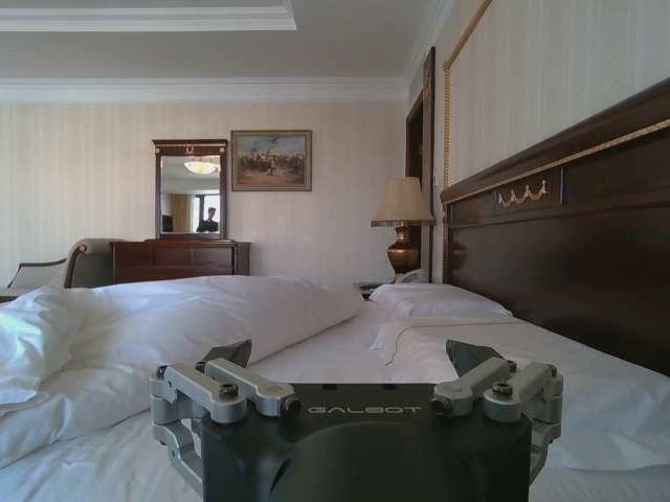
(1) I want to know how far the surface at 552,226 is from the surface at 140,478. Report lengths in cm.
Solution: 110 centimeters
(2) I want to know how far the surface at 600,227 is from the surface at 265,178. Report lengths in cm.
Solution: 336 centimeters
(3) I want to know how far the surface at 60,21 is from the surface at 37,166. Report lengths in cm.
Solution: 161 centimeters
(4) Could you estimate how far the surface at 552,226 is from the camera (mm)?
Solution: 1119 millimeters
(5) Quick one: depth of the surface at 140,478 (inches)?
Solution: 22 inches
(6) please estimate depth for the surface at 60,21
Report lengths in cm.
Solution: 300 centimeters
